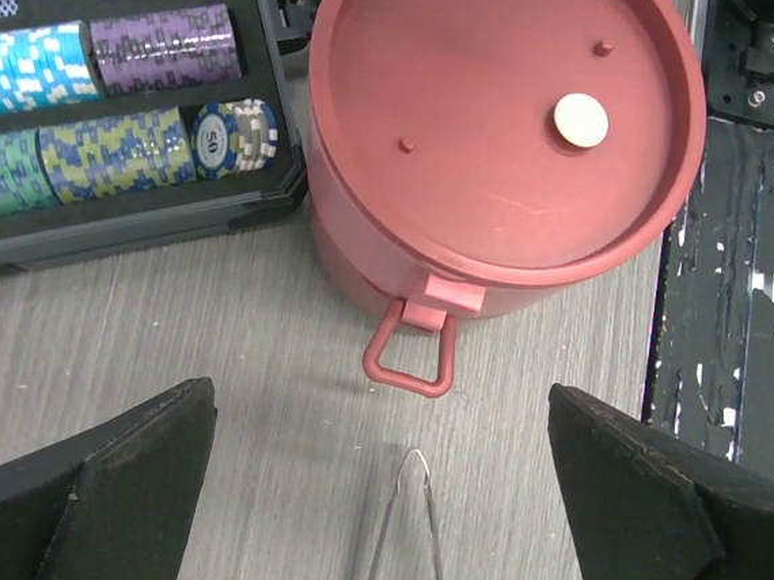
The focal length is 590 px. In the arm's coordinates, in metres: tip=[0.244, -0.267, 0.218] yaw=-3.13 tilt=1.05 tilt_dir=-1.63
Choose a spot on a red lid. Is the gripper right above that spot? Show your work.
Red lid: at (443, 72)
Going straight down, the gripper lands at: (345, 412)
Error right in the image ~ 0.026 m
Error up in the image ~ 0.118 m
Image right, in the arm's axes = (cos(yaw), sin(yaw)) = (cos(-3.13), sin(-3.13)) = (-1.000, -0.012)
Image up, in the arm's axes = (-sin(yaw), cos(yaw)) = (0.012, -1.000)
Move = error right * image right + error up * image up = 0.026 * (-1.000, -0.012) + 0.118 * (0.012, -1.000) = (-0.025, -0.118) m
Goal = tip + move = (0.244, -0.267) + (-0.025, -0.118) = (0.219, -0.385) m
Length of the move = sqrt((-0.025)**2 + (-0.118)**2) = 0.121 m
Lined up (within 0.02 m)? 0.121 >= 0.02, so no
